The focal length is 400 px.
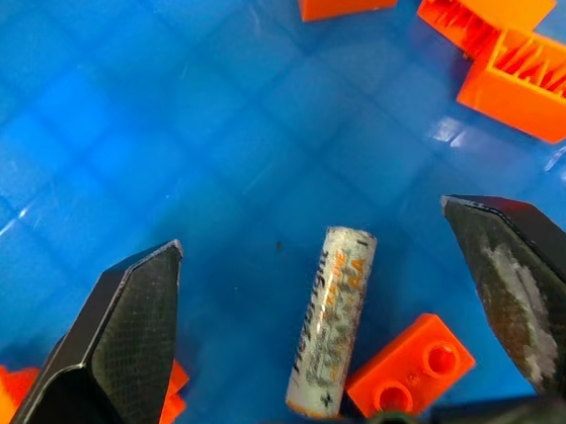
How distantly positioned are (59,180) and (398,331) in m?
0.11

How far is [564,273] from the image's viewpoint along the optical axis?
0.06 metres

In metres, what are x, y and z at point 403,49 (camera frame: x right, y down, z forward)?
(0.041, -0.056, 0.137)

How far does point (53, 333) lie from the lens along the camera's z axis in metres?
0.11

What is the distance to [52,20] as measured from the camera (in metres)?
0.13

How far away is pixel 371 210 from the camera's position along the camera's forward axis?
12.6cm

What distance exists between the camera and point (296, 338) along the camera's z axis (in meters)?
0.12

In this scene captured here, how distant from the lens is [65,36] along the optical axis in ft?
0.42

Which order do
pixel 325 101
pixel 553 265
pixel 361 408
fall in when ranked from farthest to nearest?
1. pixel 325 101
2. pixel 361 408
3. pixel 553 265

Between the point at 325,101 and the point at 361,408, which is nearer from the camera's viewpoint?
the point at 361,408

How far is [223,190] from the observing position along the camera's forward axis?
0.12 metres

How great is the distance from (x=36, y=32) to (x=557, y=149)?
6.97 inches

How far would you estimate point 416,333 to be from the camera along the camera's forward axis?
11.0 cm

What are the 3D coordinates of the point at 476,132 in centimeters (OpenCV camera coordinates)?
(6.4, -2.6, 13.3)

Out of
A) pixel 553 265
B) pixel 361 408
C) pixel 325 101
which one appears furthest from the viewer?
pixel 325 101

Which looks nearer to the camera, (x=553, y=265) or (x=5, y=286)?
(x=553, y=265)

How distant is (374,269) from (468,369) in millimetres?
36

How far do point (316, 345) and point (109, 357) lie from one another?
58 mm

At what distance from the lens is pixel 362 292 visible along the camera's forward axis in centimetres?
11.3

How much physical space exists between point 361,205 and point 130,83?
8.5 centimetres

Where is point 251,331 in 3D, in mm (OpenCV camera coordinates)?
(-9, 35, 116)

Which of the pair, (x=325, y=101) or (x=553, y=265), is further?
(x=325, y=101)
